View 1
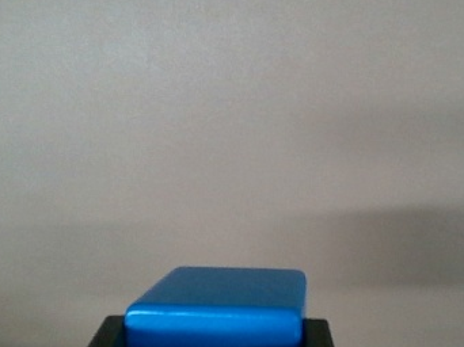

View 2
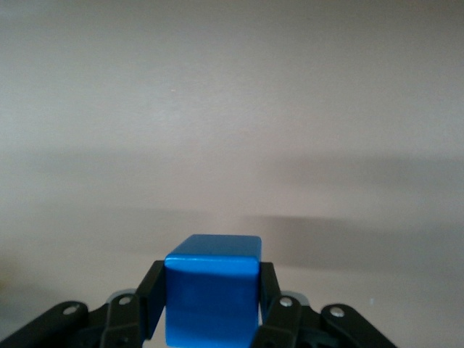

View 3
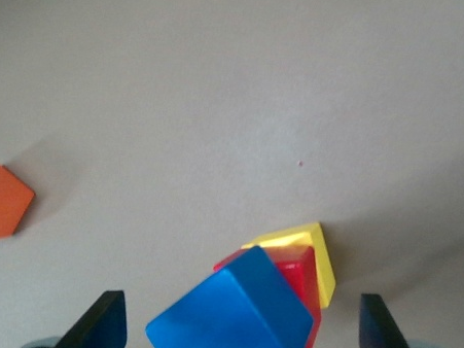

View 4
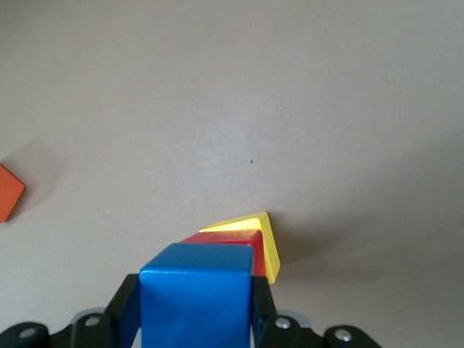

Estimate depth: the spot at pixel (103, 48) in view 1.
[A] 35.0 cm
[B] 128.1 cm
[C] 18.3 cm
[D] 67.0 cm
A
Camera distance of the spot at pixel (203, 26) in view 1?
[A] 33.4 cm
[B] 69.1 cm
A
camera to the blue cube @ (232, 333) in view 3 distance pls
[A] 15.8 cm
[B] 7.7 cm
A
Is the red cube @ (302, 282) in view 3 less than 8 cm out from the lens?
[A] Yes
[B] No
B
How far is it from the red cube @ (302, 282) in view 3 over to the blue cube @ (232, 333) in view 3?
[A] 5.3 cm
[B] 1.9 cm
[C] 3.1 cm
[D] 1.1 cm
A
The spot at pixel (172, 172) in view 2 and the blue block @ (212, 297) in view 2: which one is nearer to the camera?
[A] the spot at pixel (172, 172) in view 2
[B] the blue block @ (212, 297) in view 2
B
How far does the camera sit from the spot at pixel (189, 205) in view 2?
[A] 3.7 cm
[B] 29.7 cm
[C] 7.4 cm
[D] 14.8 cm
B
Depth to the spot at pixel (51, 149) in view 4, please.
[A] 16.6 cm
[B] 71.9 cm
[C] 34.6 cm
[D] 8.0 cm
C
